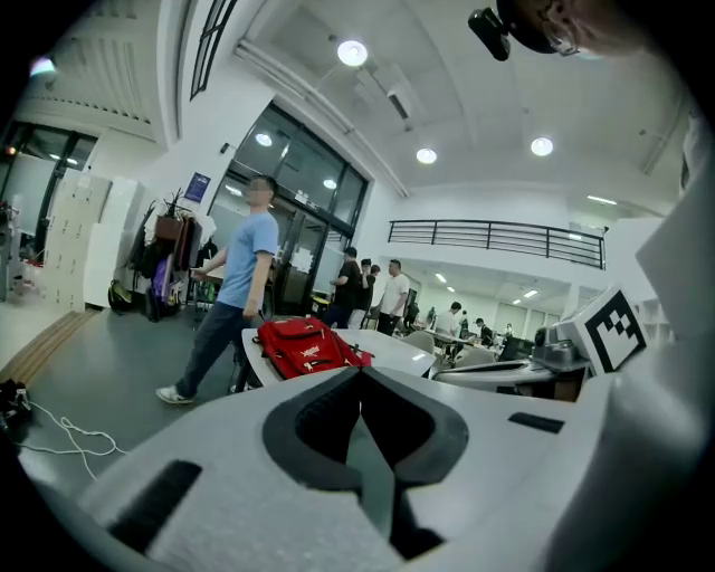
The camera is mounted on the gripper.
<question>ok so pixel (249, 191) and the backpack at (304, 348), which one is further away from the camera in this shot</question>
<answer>Pixel (249, 191).</answer>
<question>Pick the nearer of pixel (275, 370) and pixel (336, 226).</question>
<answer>Pixel (275, 370).</answer>
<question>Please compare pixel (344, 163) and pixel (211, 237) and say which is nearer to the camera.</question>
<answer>Pixel (211, 237).</answer>
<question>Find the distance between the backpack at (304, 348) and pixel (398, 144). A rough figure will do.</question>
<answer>5.5 metres.</answer>
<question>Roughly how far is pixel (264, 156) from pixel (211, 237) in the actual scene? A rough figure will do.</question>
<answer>2.0 metres.</answer>
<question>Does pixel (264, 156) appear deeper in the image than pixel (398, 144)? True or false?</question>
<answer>False.</answer>
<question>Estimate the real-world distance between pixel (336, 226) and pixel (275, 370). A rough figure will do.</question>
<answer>4.3 metres.</answer>
